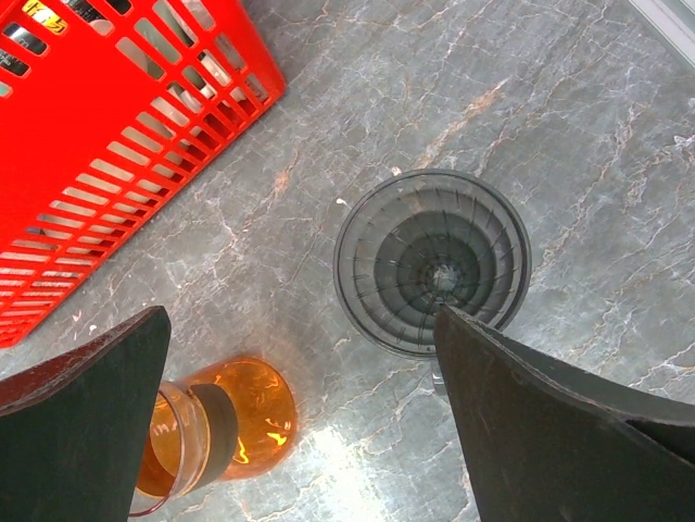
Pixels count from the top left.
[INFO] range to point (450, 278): 33 cm
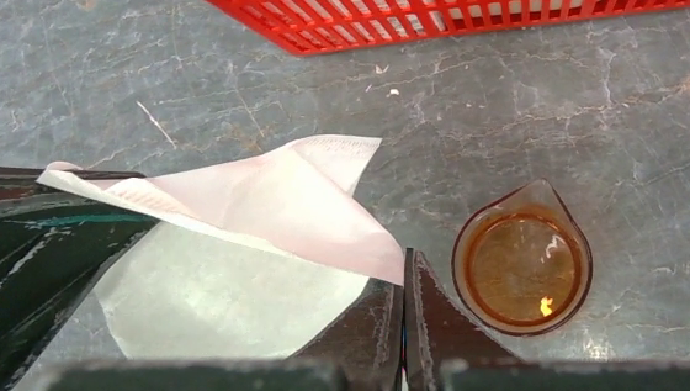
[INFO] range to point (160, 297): 18 cm
